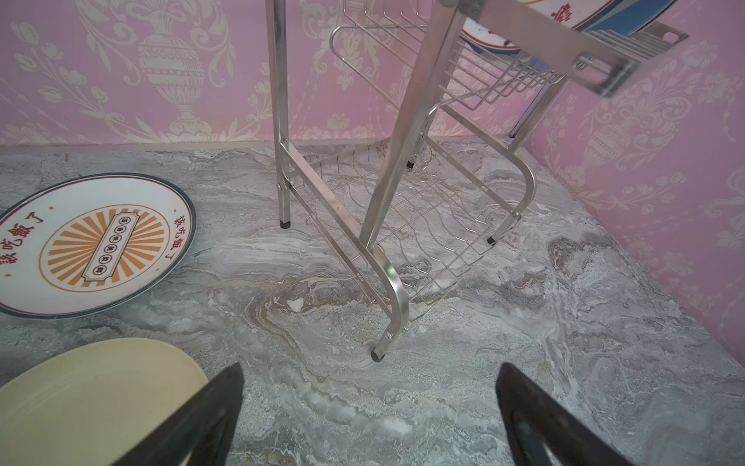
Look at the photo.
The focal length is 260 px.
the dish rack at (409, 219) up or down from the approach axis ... down
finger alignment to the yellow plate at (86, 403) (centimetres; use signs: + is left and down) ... 27, 16
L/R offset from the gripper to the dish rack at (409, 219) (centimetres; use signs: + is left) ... -8
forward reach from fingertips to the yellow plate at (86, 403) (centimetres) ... 9
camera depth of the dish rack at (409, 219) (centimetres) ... 49
